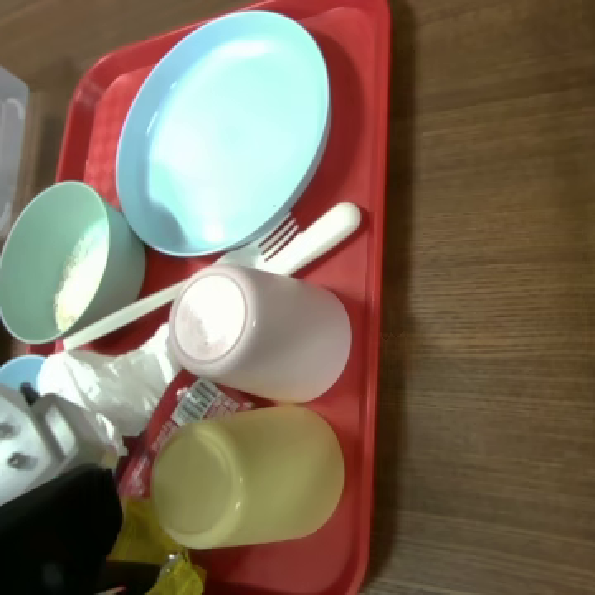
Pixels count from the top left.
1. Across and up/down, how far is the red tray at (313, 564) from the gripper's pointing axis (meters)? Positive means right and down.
(-0.030, 0.190)
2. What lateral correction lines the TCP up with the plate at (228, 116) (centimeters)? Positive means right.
-10.4
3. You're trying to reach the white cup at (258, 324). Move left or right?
left
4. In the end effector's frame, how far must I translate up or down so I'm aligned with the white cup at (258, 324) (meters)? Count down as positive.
0.044
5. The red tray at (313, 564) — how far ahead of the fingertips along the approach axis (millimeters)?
138
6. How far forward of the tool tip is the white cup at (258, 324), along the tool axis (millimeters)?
149
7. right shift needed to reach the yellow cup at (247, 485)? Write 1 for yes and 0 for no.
0
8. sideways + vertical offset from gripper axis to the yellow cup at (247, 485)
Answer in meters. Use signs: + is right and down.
(-0.053, 0.102)
